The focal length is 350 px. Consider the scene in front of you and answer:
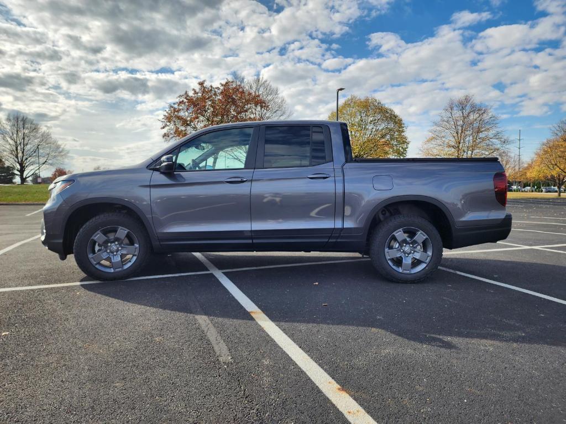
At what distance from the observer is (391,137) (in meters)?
40.5

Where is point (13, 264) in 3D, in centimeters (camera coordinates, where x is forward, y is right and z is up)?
(538, -409, -80)

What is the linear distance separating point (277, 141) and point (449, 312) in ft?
8.94

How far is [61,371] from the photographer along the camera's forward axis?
2.34 metres

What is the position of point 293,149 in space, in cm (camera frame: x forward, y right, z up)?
(444, 13, 78)

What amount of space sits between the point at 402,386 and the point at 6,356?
2736mm

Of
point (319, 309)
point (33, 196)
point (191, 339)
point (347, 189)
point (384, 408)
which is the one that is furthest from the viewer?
point (33, 196)

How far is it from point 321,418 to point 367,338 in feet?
3.54

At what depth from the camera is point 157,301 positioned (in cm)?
374

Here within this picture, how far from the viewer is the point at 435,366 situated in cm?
240

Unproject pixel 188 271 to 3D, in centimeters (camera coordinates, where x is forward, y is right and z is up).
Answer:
(502, -134, -84)

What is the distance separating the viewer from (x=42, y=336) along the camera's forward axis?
2871 millimetres

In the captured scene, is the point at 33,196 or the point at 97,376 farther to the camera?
the point at 33,196

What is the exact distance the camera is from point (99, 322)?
318 centimetres

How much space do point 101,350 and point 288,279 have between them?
241 centimetres

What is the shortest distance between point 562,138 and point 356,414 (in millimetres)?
51133

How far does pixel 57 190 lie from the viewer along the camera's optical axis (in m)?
4.40

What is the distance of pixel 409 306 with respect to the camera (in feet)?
11.8

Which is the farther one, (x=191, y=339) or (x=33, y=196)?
(x=33, y=196)

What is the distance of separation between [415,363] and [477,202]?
8.70 ft

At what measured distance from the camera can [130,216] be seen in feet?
14.6

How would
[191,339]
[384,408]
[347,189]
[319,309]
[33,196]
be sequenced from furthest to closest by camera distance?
[33,196], [347,189], [319,309], [191,339], [384,408]

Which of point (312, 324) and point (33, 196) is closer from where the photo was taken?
point (312, 324)
